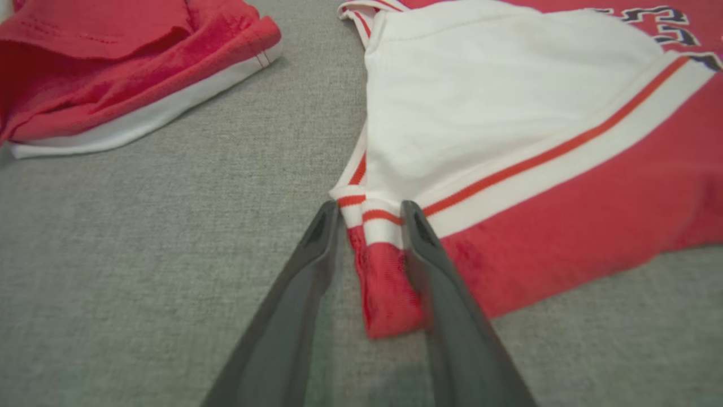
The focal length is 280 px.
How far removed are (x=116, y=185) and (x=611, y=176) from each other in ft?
0.653

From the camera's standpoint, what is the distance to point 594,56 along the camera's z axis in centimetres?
12.0

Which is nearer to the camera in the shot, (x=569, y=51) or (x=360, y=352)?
(x=360, y=352)

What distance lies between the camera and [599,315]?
0.077 m

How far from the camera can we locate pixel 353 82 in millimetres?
139

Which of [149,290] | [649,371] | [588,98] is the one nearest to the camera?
[649,371]

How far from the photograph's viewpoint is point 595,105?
112mm

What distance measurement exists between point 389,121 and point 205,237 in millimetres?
83

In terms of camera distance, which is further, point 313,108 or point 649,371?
point 313,108

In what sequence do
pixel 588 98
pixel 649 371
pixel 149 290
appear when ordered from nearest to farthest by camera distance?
pixel 649 371 < pixel 149 290 < pixel 588 98

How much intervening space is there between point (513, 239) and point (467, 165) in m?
0.031

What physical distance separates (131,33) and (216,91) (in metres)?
0.053

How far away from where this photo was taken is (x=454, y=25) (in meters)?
0.141

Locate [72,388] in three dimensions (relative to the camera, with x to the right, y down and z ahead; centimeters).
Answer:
(-8.9, 6.0, 7.8)

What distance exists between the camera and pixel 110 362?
0.267ft

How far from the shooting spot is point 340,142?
11.8cm

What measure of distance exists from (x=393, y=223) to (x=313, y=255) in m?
0.033

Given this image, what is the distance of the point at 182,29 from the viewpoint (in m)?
0.135

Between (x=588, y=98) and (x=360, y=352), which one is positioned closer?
(x=360, y=352)

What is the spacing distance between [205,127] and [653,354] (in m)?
0.183

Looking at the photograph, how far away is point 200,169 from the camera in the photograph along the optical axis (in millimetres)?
117

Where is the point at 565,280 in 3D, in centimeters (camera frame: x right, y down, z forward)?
(6.3, 2.6, 8.3)

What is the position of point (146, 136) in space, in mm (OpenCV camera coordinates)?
(-104, -28, 131)
